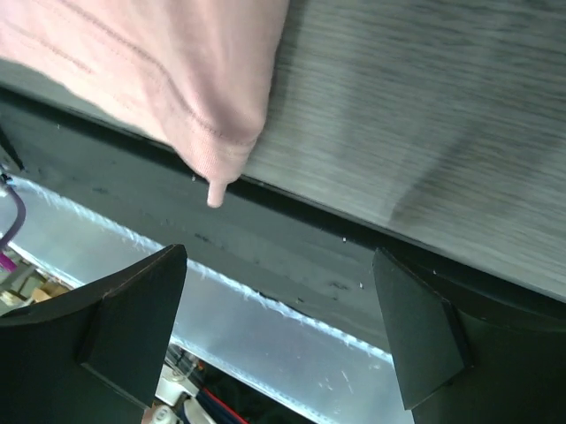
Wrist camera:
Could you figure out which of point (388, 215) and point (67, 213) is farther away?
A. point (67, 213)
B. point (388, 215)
A

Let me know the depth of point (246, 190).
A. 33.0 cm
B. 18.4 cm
B

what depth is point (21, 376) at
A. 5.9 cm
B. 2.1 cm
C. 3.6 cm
A

